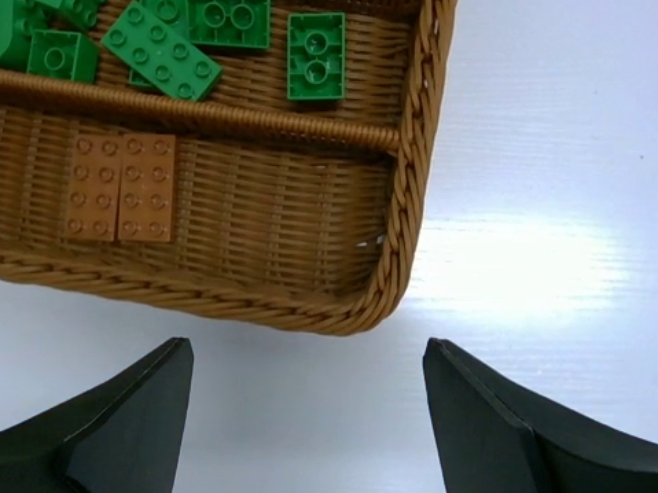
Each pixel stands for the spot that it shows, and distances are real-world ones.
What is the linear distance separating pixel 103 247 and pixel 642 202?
0.323m

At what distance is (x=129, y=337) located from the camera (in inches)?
12.96

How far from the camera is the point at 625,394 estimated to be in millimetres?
314

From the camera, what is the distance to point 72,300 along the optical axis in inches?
13.08

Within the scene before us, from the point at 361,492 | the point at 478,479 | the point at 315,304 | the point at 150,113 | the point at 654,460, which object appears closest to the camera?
the point at 654,460

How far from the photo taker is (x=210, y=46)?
0.326 m

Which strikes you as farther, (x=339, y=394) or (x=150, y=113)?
(x=339, y=394)

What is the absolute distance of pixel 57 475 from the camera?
69 millimetres

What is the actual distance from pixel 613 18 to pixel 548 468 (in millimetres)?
332

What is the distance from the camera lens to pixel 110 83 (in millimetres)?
335

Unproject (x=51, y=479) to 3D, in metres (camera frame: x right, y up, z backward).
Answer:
(-0.036, -0.030, -0.067)

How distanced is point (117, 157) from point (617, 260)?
30.1cm

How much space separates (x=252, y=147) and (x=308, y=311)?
0.383 feet

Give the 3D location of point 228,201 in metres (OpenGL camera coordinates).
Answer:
(-0.061, 0.027, -0.326)

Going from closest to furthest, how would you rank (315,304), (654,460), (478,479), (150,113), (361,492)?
(654,460)
(478,479)
(315,304)
(150,113)
(361,492)

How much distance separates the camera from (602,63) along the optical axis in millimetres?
325

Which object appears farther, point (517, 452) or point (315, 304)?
point (315, 304)

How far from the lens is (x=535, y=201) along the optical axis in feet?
1.058

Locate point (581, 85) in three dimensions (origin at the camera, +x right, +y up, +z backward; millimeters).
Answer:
(149, 95, -325)

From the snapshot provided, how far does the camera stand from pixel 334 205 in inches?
12.75

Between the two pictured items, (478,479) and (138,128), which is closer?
(478,479)

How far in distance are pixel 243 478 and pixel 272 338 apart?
0.286 ft

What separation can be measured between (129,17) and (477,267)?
245mm
